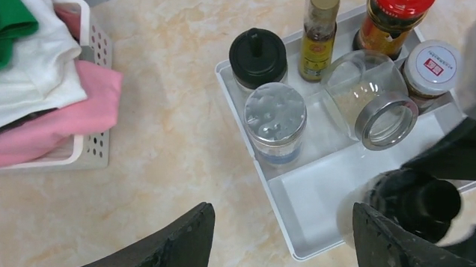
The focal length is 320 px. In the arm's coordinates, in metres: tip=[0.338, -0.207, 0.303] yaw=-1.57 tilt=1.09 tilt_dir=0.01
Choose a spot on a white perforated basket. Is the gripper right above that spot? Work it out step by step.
White perforated basket: pixel (84, 152)
Where the gripper would land: (288, 228)
Gap right in the picture ≈ -0.240 m
Gap up in the picture ≈ 0.086 m
Picture right, in the arm's axes = (cos(yaw), sin(yaw)) = (cos(-1.57), sin(-1.57)) = (0.001, -1.000)
Picture up, in the arm's axes = (-sin(yaw), cos(yaw)) = (1.000, 0.001)
Move = gap right · picture right + gap up · picture up = -0.240 · (0.001, -1.000) + 0.086 · (1.000, 0.001) = (0.086, 0.240) m
Target = tip + move = (0.338, -0.207) + (0.086, 0.240) = (0.424, 0.033) m
Distance to move = √(0.086² + 0.240²) = 0.255 m
Lined up (within 0.02 m)? 0.255 ≥ 0.02, so no
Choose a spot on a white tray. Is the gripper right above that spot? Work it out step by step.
White tray: pixel (306, 186)
Where the gripper would land: (288, 228)
Gap right in the picture ≈ 0.025 m
Gap up in the picture ≈ 0.056 m
Picture right, in the arm's axes = (cos(yaw), sin(yaw)) = (cos(-1.57), sin(-1.57)) = (0.001, -1.000)
Picture up, in the arm's axes = (-sin(yaw), cos(yaw)) = (1.000, 0.001)
Move = gap right · picture right + gap up · picture up = 0.025 · (0.001, -1.000) + 0.056 · (1.000, 0.001) = (0.056, -0.025) m
Target = tip + move = (0.338, -0.207) + (0.056, -0.025) = (0.394, -0.232) m
Distance to move = √(0.056² + (-0.025)²) = 0.061 m
Lined up (within 0.02 m)? 0.061 ≥ 0.02, so no
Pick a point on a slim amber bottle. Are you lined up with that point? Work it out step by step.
Slim amber bottle: pixel (319, 22)
Where the gripper would land: (288, 228)
Gap right in the picture ≈ 0.035 m
Gap up in the picture ≈ 0.203 m
Picture right, in the arm's axes = (cos(yaw), sin(yaw)) = (cos(-1.57), sin(-1.57)) = (0.001, -1.000)
Picture up, in the arm's axes = (-sin(yaw), cos(yaw)) = (1.000, 0.001)
Move = gap right · picture right + gap up · picture up = 0.035 · (0.001, -1.000) + 0.203 · (1.000, 0.001) = (0.203, -0.035) m
Target = tip + move = (0.338, -0.207) + (0.203, -0.035) = (0.541, -0.242) m
Distance to move = √(0.203² + (-0.035)²) = 0.206 m
Lined up (within 0.02 m)? 0.206 ≥ 0.02, so no
